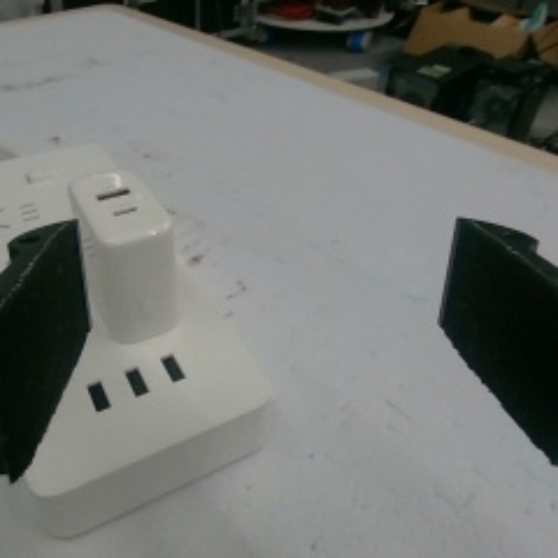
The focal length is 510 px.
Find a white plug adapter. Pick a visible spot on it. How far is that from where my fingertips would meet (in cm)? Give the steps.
Where the fingertips would meet: pixel (265, 307), depth ~ 11.2 cm
White plug adapter: pixel (124, 222), depth ~ 17.1 cm
Forward = object depth - fingertip depth = 17.1 - 11.2 = 5.9 cm
Right of the fingertips ~ -4.3 cm
Down from the fingertips ~ -2.5 cm
Distance = sqrt(forward**2 + right**2 + down**2) = sqrt(5.9**2 + (-4.3)**2 + (-2.5)**2) = 7.7 cm
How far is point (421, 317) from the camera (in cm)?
25.2
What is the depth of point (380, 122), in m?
0.426
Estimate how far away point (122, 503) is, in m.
0.167
